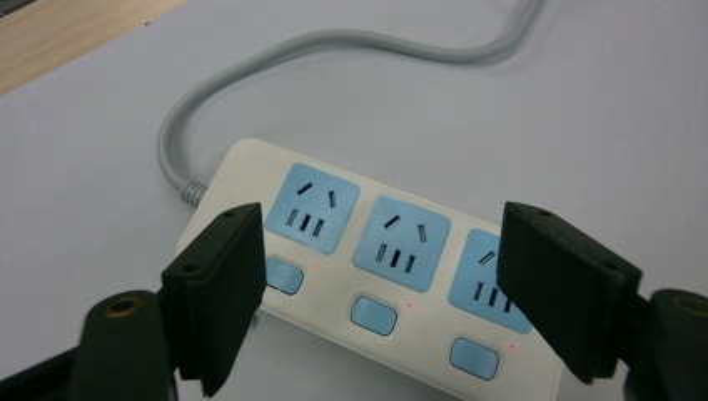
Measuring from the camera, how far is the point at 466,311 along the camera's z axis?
0.144 metres

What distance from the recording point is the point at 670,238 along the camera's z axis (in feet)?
0.594

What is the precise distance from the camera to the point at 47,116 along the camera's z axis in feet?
0.725

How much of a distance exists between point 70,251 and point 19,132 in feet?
0.293

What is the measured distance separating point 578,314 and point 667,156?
0.581 ft

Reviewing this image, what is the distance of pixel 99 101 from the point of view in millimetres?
223

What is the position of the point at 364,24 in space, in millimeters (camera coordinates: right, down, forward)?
(7, -113, 231)

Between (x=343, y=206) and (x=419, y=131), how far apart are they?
74 millimetres

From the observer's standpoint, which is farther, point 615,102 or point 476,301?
point 615,102

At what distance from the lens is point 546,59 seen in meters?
0.217

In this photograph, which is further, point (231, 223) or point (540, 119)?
point (540, 119)

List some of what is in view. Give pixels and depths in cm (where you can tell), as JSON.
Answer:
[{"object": "strip", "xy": [368, 279], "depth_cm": 15.0}, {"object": "cable", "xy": [336, 37]}]

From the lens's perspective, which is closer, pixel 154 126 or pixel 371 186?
pixel 371 186

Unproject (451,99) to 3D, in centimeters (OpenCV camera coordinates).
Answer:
(5.7, -5.9, 21.0)

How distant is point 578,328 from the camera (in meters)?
0.076

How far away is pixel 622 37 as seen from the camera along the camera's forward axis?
222 millimetres

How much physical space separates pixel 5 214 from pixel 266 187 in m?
0.159

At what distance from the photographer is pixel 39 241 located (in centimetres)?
19.5
